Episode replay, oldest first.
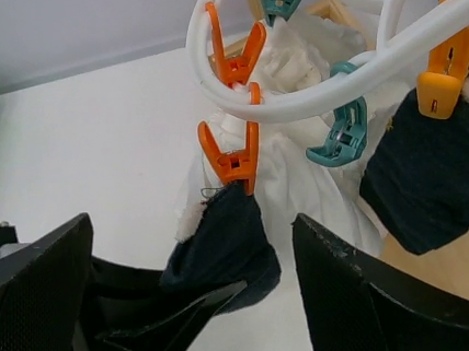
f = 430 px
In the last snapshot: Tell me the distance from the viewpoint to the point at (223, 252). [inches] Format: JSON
{"value_in": 10}
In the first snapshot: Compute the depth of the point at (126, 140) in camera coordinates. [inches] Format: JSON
{"value_in": 29}
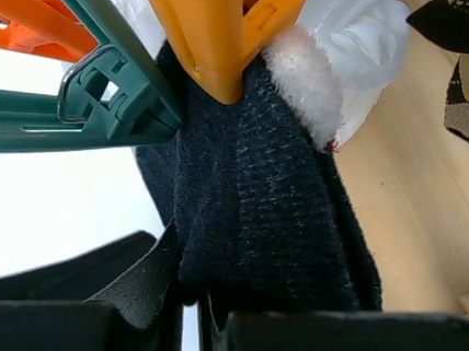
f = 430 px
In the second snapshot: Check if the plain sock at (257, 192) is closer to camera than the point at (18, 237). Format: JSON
{"value": true}
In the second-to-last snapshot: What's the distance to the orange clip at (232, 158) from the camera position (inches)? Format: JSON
{"value_in": 8}
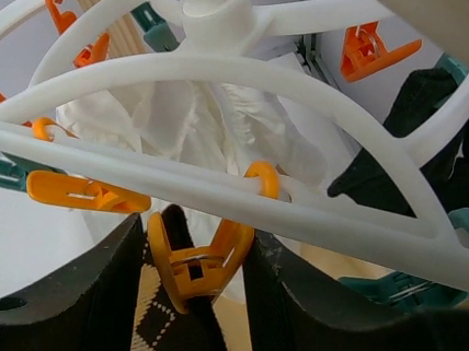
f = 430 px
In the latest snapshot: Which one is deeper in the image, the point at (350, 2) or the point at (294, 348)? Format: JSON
{"value": "point at (350, 2)"}
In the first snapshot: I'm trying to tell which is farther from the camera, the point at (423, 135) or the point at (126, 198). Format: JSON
{"value": "point at (126, 198)"}
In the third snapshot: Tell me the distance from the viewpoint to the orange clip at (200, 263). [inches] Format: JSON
{"value_in": 5}
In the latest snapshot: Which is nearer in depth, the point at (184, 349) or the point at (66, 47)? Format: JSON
{"value": "point at (184, 349)"}
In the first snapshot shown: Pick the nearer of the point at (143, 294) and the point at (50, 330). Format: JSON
{"value": "point at (50, 330)"}
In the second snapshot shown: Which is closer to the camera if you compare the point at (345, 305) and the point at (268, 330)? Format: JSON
{"value": "point at (268, 330)"}
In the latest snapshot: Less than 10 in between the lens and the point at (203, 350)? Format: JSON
{"value": true}
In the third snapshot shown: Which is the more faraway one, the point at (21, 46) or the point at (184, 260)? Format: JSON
{"value": "point at (21, 46)"}
